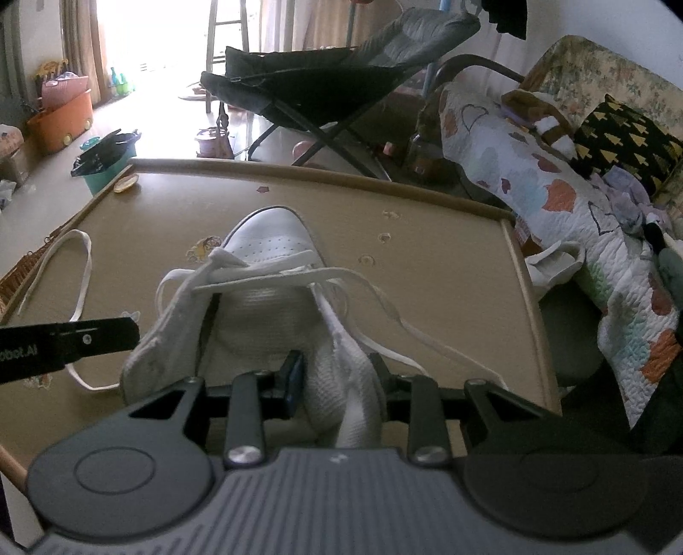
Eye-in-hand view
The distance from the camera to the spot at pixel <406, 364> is 19.8 centimetres.
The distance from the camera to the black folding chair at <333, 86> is 72.8 centimetres.
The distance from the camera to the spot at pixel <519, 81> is 106.7 centimetres.
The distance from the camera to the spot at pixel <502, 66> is 101.3 centimetres.
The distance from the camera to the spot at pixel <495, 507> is 3.9 centimetres.
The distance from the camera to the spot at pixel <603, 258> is 49.0 centimetres.
